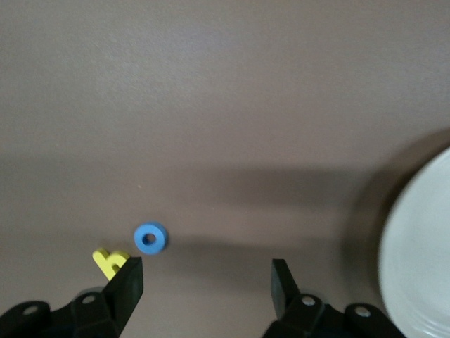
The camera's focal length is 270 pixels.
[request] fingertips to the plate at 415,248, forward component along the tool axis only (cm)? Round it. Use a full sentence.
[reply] The along-axis distance from the fingertips to the plate at 415,248 works out to 5 centimeters.
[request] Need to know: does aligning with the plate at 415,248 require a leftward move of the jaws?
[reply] No.
